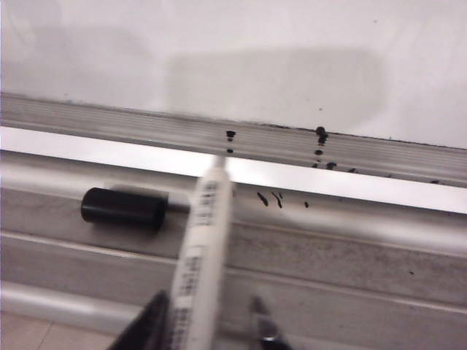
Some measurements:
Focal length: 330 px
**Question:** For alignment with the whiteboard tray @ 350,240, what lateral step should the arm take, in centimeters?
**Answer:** 5.7 cm to the right.

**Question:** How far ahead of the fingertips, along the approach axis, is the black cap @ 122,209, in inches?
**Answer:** 2.1 in.

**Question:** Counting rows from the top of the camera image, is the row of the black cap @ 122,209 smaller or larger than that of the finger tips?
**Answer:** Smaller.

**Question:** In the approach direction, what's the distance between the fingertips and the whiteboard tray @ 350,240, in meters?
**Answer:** 0.047 m.

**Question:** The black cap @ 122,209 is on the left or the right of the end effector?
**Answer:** Left.

